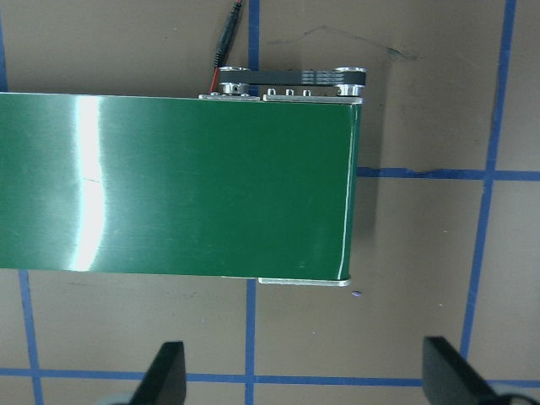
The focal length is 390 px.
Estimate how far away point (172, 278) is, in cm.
42.2
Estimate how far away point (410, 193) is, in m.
0.40
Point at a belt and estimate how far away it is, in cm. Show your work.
Pixel: (212, 186)
Opposite edges: (176, 274), (180, 99)
Apparent size = sqrt((180 - 176)**2 + (274 - 99)**2) = 175 px
Actual size ~ 14.8 cm
Depth = focal length * actual size / apparent size = 390 * 14.8 / 175 = 33.0 cm
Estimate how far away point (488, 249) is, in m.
0.41
